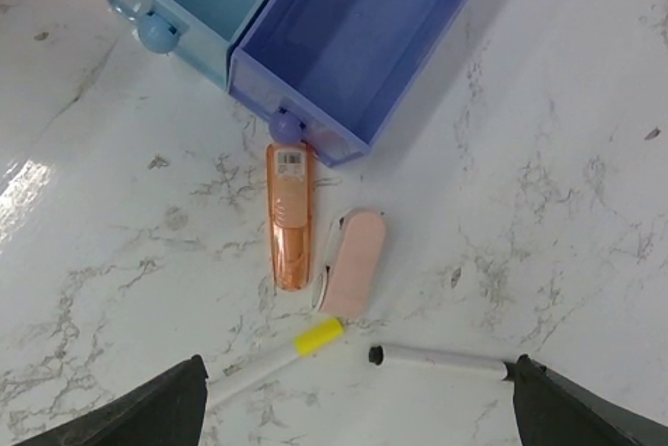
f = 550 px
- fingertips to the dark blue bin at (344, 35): 24.1 cm
